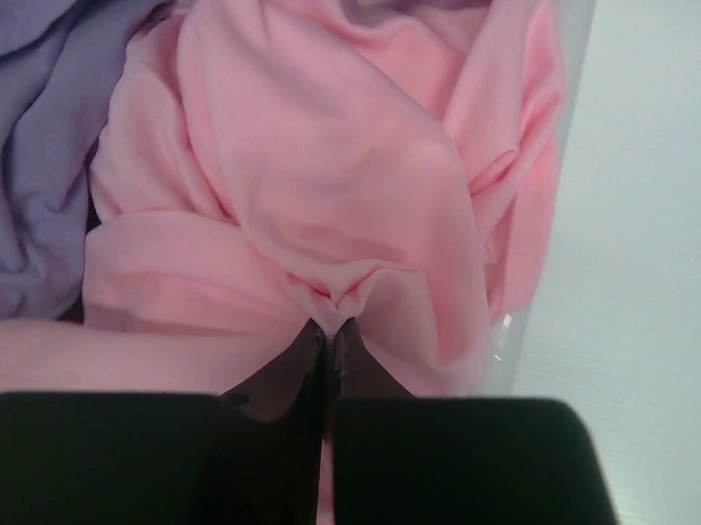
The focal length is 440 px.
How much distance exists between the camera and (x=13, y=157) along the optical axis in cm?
18.3

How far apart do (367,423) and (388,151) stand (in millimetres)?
152

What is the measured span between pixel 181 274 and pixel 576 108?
269 mm

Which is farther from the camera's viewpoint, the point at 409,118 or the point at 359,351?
the point at 409,118

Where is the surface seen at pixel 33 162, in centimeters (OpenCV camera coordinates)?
(-13.5, -4.3, 18.5)

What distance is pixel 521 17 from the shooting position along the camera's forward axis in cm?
18.4

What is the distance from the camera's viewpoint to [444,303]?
0.167m

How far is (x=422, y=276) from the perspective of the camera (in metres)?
0.161

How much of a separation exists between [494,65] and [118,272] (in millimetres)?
179

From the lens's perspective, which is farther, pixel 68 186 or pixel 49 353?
pixel 68 186

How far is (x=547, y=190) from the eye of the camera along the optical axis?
18.1 cm

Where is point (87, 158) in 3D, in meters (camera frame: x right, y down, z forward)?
(-0.120, -0.047, 0.199)

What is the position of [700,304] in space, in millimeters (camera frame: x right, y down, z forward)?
(242, 29, 299)

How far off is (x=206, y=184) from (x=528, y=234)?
5.34 inches

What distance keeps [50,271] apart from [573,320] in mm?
301

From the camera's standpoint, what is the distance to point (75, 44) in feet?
0.630

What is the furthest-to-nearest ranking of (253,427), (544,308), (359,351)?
1. (544,308)
2. (359,351)
3. (253,427)

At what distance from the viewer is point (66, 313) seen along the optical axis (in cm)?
20.1

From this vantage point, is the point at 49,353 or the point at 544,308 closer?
the point at 49,353

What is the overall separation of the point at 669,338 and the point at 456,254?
0.229 metres

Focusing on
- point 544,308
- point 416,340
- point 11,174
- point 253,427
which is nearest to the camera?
point 253,427

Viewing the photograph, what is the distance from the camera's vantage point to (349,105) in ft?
0.572

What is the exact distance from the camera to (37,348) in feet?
0.553
